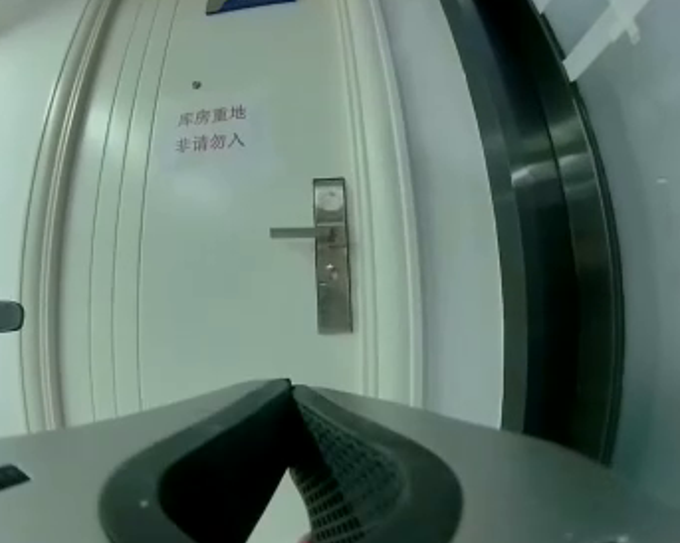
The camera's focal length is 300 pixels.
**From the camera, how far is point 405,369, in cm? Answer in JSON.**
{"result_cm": 58.6}

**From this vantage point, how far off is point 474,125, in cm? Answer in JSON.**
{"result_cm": 64.8}

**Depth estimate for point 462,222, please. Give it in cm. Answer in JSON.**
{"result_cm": 62.9}

